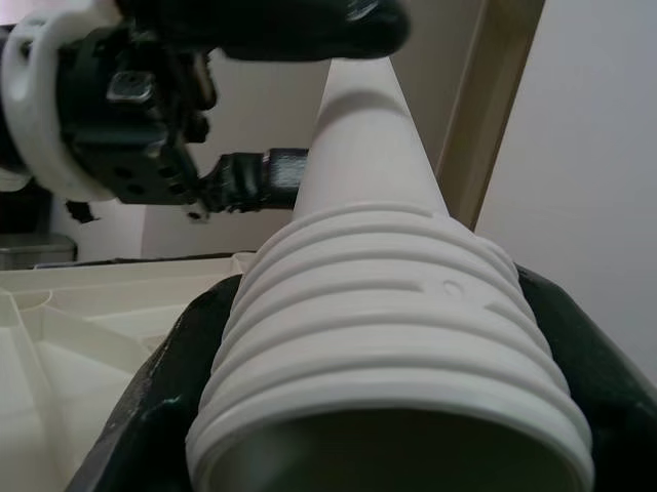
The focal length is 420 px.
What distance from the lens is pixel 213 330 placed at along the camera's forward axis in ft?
0.22

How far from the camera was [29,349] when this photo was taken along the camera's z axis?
34.0 cm

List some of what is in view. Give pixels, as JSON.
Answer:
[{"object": "thread ridges", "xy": [389, 339]}]

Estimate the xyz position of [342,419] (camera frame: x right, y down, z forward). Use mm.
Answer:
(2, 30, 70)

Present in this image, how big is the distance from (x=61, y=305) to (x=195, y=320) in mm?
414

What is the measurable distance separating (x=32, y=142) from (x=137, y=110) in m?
0.03

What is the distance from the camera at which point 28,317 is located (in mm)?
373

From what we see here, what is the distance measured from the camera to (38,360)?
0.34 meters

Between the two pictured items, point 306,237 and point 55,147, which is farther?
point 55,147

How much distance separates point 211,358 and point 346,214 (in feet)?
0.10

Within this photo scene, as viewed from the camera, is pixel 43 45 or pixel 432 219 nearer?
pixel 432 219

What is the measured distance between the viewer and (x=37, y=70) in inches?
4.46

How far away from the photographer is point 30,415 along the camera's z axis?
0.28 meters

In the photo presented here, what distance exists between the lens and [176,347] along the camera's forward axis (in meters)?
0.07

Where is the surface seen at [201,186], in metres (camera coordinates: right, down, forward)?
(-0.046, -0.020, 0.146)

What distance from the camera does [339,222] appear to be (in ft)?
0.20

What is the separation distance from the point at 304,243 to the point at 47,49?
0.358ft
